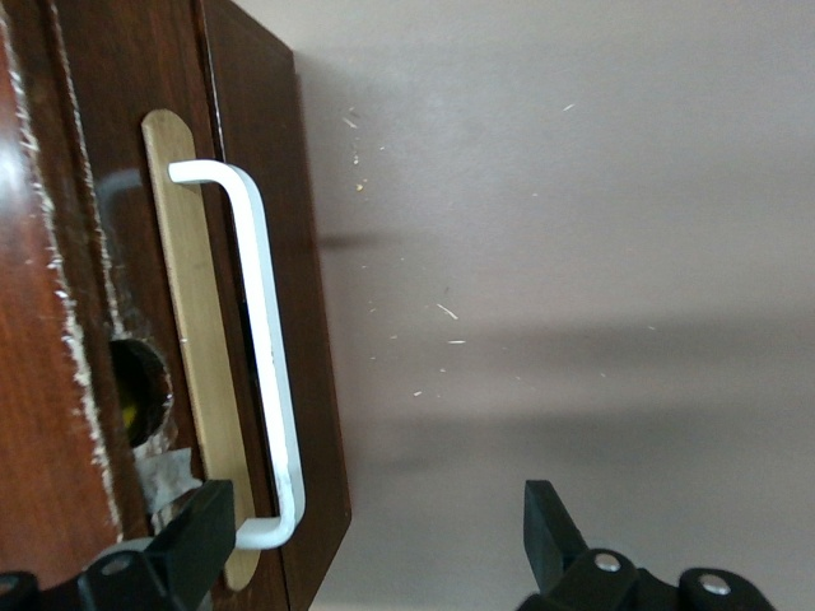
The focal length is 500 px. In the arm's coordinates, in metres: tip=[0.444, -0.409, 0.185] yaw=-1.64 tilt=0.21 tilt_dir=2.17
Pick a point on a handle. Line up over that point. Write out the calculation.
Handle: pixel (261, 533)
Where the gripper would land: (441, 341)
Gap right in the image ≈ -0.061 m
Gap up in the image ≈ -0.044 m
Image right, in the arm's axes = (cos(yaw), sin(yaw)) = (cos(-1.64), sin(-1.64)) = (-0.069, -0.998)
Image up, in the arm's axes = (-sin(yaw), cos(yaw)) = (0.998, -0.069)
Move = gap right × image right + gap up × image up = -0.061 × (-0.069, -0.998) + (-0.044) × (0.998, -0.069) = (-0.040, 0.064) m
Target = tip + move = (0.444, -0.409) + (-0.040, 0.064) = (0.404, -0.345) m
Length of the move = √((-0.040)² + 0.064²) = 0.075 m
Lined up to begin with (within 0.02 m)? 0.075 ≥ 0.02, so no
